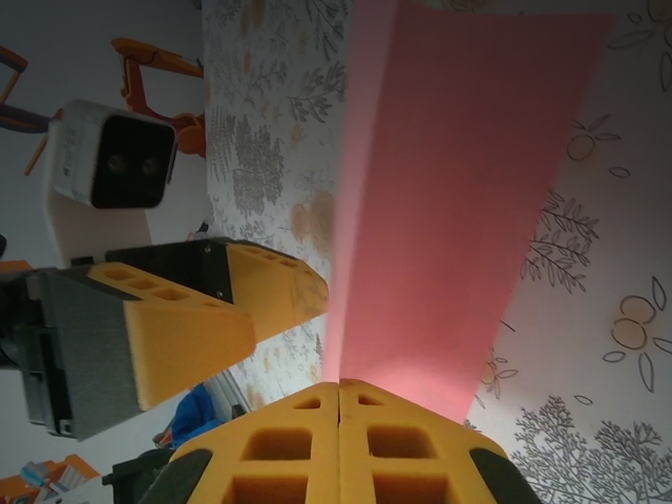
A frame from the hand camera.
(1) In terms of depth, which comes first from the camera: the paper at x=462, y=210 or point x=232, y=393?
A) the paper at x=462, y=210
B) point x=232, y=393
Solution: A) the paper at x=462, y=210
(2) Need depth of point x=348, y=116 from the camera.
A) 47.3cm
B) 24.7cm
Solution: B) 24.7cm
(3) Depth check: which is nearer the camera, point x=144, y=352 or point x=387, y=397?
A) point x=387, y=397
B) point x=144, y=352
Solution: A) point x=387, y=397
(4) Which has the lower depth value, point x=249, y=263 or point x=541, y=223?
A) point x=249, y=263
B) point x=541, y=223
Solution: B) point x=541, y=223
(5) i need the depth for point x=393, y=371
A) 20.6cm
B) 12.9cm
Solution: A) 20.6cm
